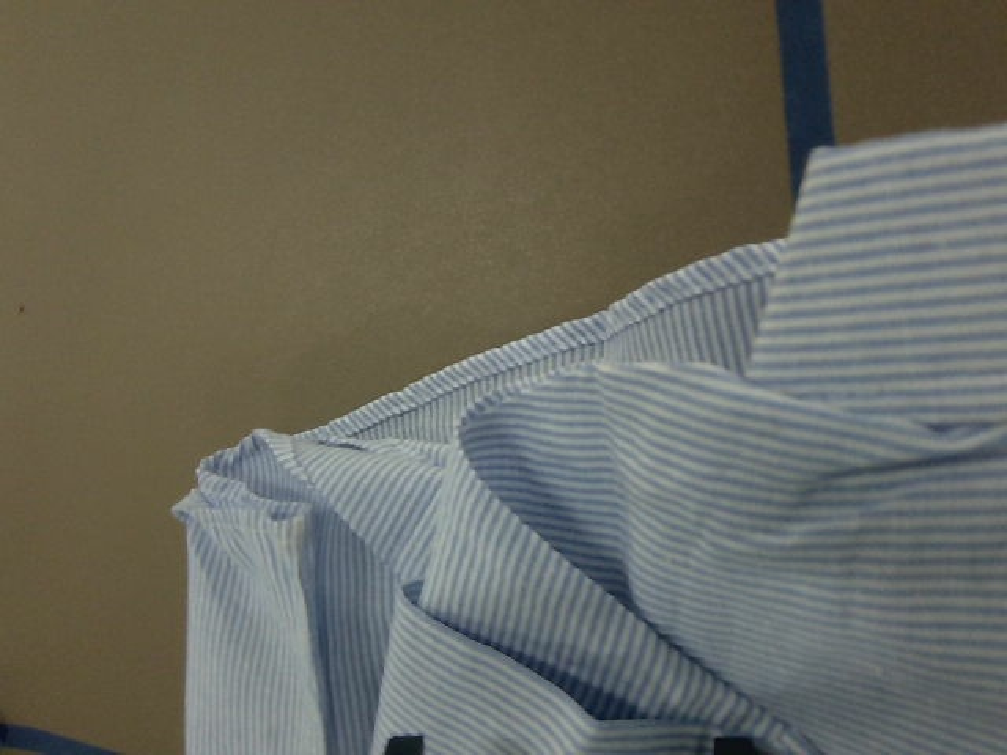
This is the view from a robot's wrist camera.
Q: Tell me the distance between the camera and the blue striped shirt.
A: Somewhere near 5 inches.
